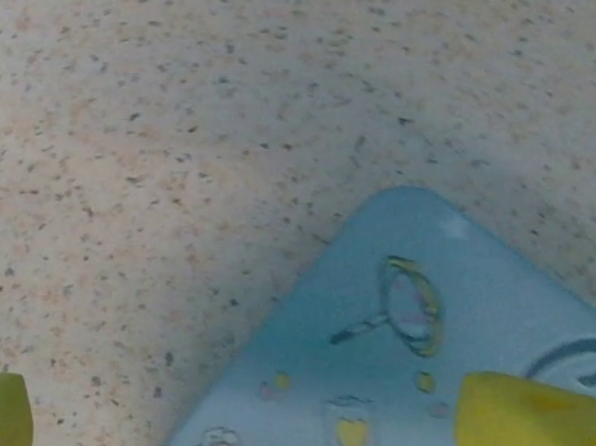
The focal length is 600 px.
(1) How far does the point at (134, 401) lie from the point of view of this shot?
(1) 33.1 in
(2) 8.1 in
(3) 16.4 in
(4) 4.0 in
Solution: (2)
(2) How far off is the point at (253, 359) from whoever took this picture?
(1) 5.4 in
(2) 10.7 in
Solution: (1)
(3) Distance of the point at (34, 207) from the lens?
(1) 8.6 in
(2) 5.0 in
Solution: (1)
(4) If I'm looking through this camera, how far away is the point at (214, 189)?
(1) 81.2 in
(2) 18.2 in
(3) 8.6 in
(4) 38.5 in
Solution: (3)
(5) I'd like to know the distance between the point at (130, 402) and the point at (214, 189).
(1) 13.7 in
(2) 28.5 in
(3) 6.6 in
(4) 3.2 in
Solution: (4)
